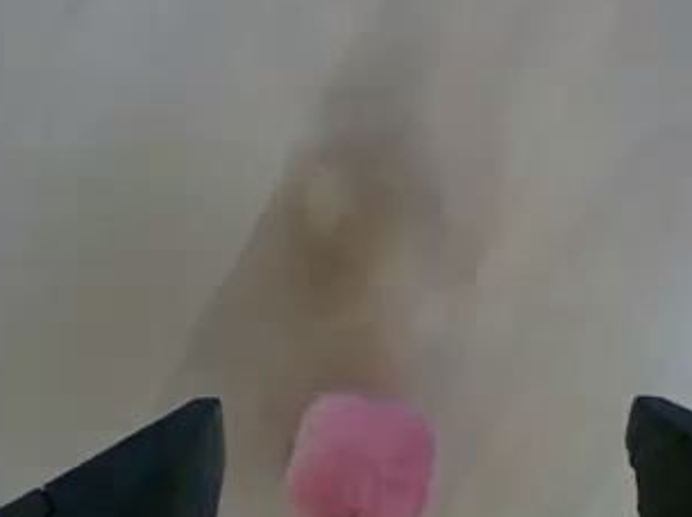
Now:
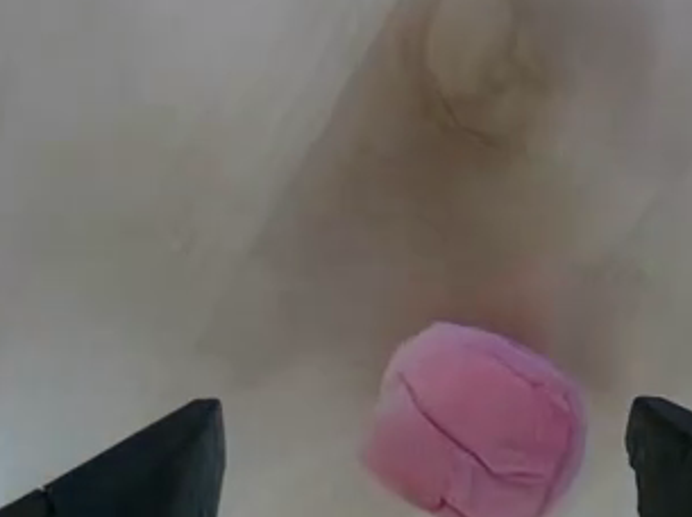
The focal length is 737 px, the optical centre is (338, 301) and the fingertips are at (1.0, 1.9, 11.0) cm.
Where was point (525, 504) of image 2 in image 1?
[408, 506]
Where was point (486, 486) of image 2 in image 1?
[384, 496]
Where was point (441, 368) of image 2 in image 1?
[345, 419]
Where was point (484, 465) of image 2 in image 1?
[381, 483]
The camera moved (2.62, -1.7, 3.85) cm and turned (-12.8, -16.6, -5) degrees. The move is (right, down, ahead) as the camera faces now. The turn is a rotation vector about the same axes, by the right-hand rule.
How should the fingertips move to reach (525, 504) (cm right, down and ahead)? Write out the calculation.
Same point in image 1: (408, 506)
Lens distortion: small
With the camera's turn undone = (408, 506) rotated by (12.8, 16.6, 5) degrees = (617, 358)
Shift in y = 358 - 504 = -146 px
Pixels from centre = 358 - 301 = 57 px
Depth = (focal length * move down - pixels from centre * move ahead) / shift = (737 * (-1.7) - 57 * 3.85) / (-146) = (-1252.9 - 219.45) / (-146) = -1472.35 / (-146) = 10.1 cm
Right of the camera = (x - centre x) * depth / focal length = (525 - 338) * 10.1 / 737 = 2.6 cm
Down from the camera = (y - centre y) * depth / focal length = (504 - 301) * 10.1 / 737 = 2.8 cm
Offset = (right, down, depth) - fingertips = (2.6, 2.8, 10.1) - (1.0, 1.9, 11.0) = (1.6, 0.9, -0.9) cm
Is that point where the fingertips would close? yes
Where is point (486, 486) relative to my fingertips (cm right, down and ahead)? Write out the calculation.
Same point in image 1: (384, 496)
Lens distortion: small
With the camera's turn undone = (384, 496) rotated by (12.8, 16.6, 5) degrees = (593, 345)
Shift in y = 345 - 486 = -141 px
Pixels from centre = 345 - 301 = 44 px
Depth = (focal length * move down - pixels from centre * move ahead) / shift = (737 * (-1.7) - 44 * 3.85) / (-141) = (-1252.9 - 169.4) / (-141) = -1422.3 / (-141) = 10.1 cm
Right of the camera = (x - centre x) * depth / focal length = (486 - 338) * 10.1 / 737 = 2.0 cm
Down from the camera = (y - centre y) * depth / focal length = (486 - 301) * 10.1 / 737 = 2.5 cm
Offset = (right, down, depth) - fingertips = (2.0, 2.5, 10.1) - (1.0, 1.9, 11.0) = (1.0, 0.6, -0.9) cm
Is that point where the fingertips would close? yes
